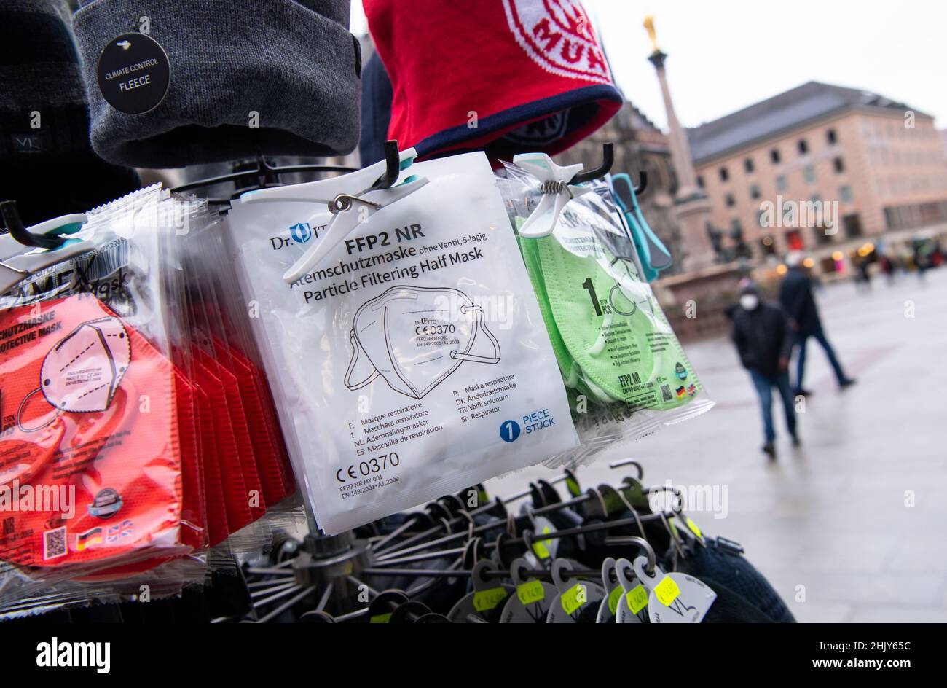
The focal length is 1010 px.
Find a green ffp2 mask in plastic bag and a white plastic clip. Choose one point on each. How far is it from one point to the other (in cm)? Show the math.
Green ffp2 mask in plastic bag: pixel (604, 314), depth ≈ 56.5 cm
White plastic clip: pixel (549, 191), depth ≈ 56.8 cm
Difference across the image ≈ 7.6 cm
Depth difference = 56.8 - 56.5 = 0.3 cm
Straight-line distance = √(difference across the image² + depth difference²) = √(7.6² + 0.3²) = 7.6 cm
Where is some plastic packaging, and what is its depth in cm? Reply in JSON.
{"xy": [398, 337], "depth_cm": 51.9}
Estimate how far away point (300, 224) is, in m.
0.524
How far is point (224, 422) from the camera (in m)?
0.506
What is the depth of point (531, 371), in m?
0.525
